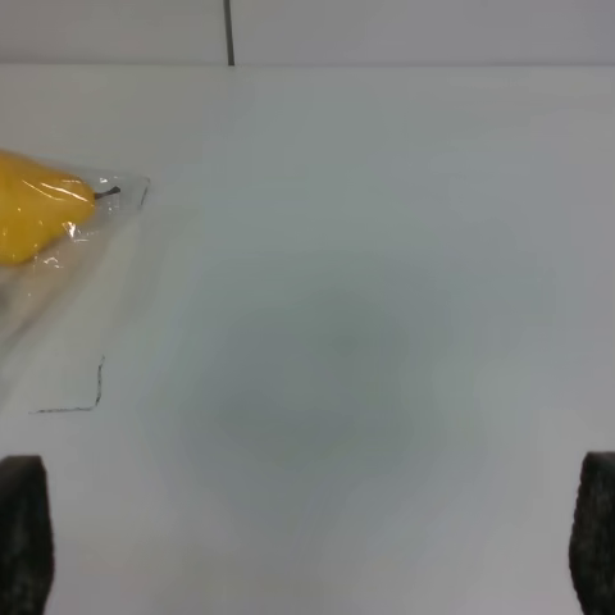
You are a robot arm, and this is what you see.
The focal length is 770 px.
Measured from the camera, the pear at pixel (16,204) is 51.3cm away.
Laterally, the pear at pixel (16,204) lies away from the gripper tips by 17.9cm left.
